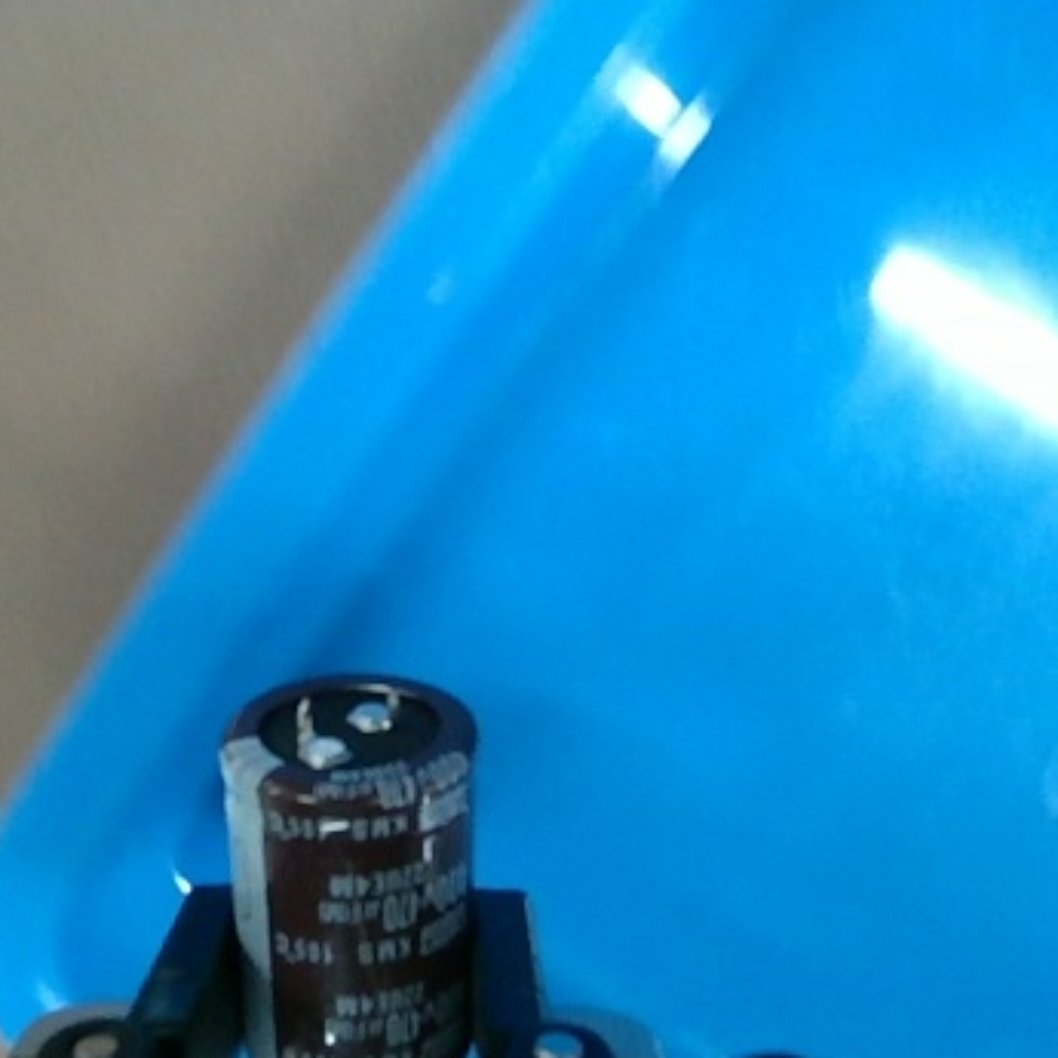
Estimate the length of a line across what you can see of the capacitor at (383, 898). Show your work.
True size ~ 2.8 cm
Edges: (234, 898), (467, 898)
Apparent size = 467 - 234 = 233 px
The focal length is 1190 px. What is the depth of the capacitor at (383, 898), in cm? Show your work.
Distance = focal length * true size / apparent size = 1190 * 2.8 / 233 = 14.3 cm
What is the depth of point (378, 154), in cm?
16.8
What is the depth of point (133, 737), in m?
0.160
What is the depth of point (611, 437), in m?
0.172
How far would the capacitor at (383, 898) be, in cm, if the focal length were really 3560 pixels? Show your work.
Distance = focal length * true size / apparent size = 3560 * 2.8 / 233 = 42.8 cm
